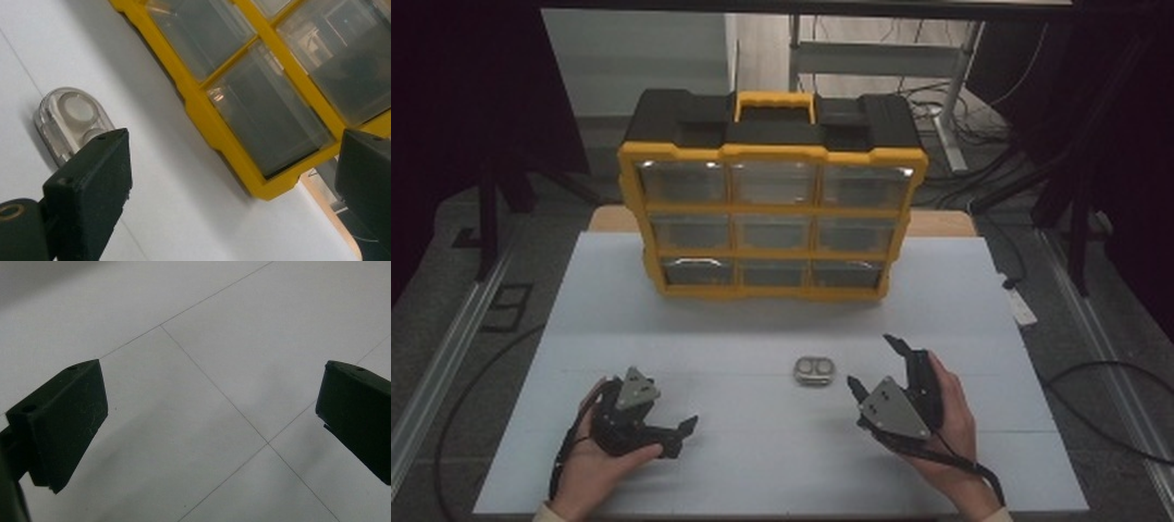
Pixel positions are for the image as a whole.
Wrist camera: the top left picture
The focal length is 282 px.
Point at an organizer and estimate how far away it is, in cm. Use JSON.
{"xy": [245, 145], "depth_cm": 29.5}
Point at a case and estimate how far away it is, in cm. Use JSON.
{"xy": [67, 123], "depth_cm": 17.2}
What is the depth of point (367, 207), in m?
0.09
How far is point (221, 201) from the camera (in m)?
0.27
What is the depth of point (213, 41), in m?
0.29
